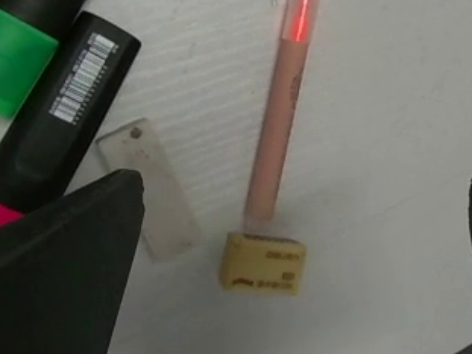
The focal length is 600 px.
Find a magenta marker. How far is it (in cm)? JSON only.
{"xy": [37, 158], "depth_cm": 20.4}
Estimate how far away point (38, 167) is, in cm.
20.5
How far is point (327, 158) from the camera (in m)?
0.266
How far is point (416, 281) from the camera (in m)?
0.296
